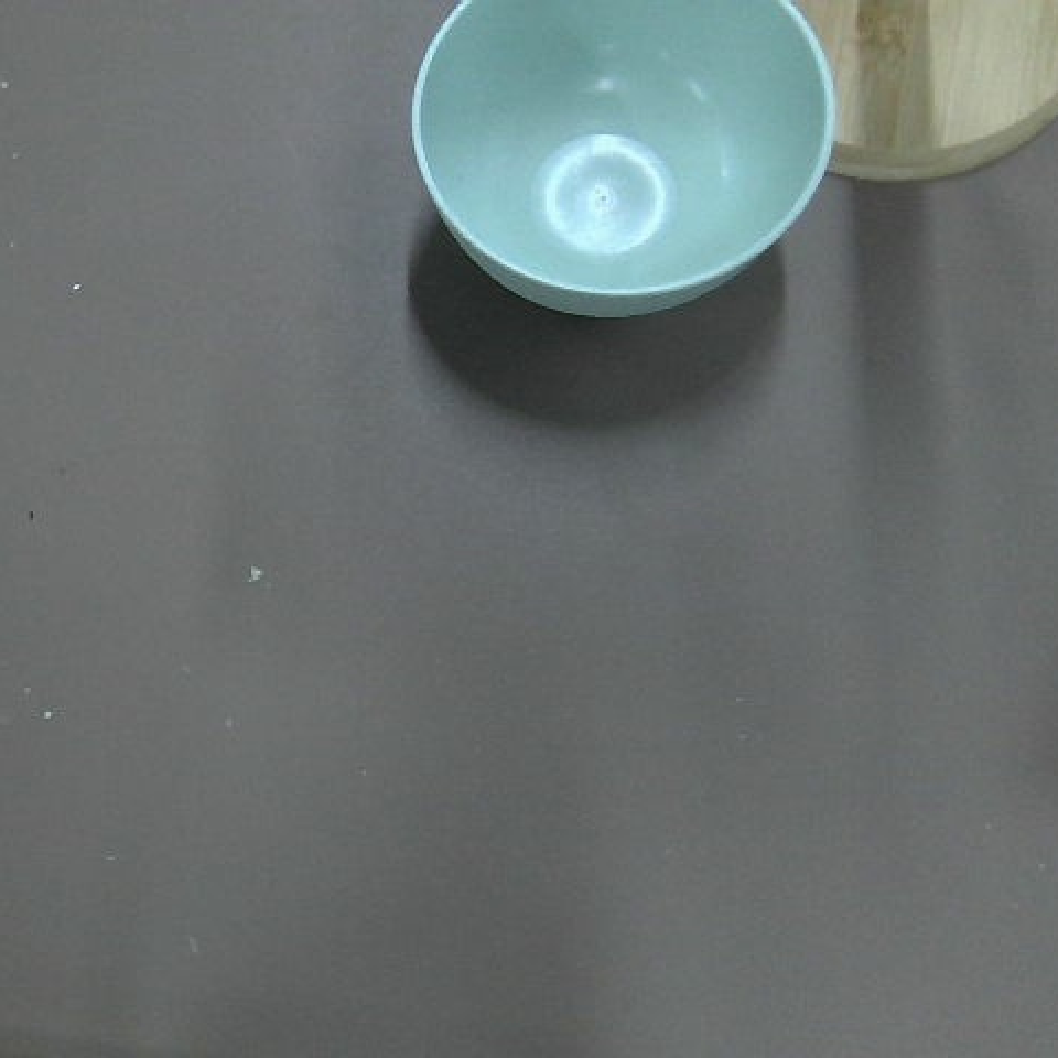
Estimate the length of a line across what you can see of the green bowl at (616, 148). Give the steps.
Real size ≈ 12.9 cm
Edge pixels: (417, 158), (827, 158)
Size in the image = 827 − 417 = 410 px
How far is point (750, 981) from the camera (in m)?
0.317
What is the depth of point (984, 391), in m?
0.352
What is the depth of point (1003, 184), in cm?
36.9
